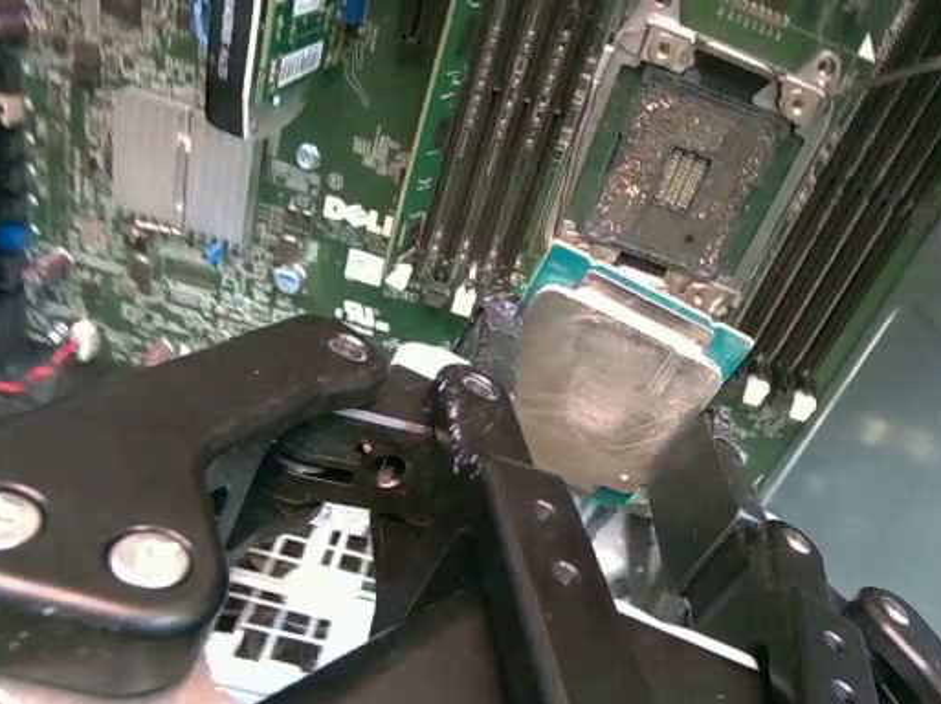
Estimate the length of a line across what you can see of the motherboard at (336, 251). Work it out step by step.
True size ≈ 32.0 cm
Edge pixels: (26, 251), (912, 251)
Size in the image = 912 - 26 = 886 px
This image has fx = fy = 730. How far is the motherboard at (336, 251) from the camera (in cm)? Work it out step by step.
Depth = focal length × true size / size in the image = 730 × 32.0 / 886 = 26.4 cm
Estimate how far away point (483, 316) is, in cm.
13.7
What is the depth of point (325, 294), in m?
0.273
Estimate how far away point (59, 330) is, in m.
0.280
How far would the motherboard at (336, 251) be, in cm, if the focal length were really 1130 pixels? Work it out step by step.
Depth = focal length × true size / size in the image = 1130 × 32.0 / 886 = 40.8 cm
